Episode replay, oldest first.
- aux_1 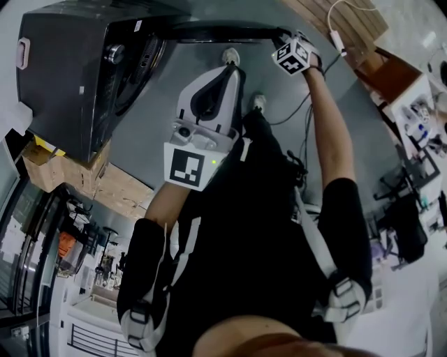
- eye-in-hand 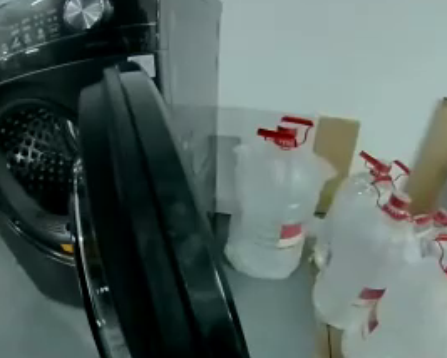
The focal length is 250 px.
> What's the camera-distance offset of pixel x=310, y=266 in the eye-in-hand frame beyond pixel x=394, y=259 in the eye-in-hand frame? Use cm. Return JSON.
{"answer_cm": 34.6}
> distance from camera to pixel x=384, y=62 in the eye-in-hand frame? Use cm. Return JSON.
{"answer_cm": 95.9}
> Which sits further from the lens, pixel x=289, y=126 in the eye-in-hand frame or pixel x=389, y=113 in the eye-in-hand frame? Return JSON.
{"answer": "pixel x=389, y=113 in the eye-in-hand frame"}
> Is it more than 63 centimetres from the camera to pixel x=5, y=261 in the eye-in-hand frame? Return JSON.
{"answer": true}
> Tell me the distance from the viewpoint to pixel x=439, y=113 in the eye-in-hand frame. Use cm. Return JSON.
{"answer_cm": 96.2}
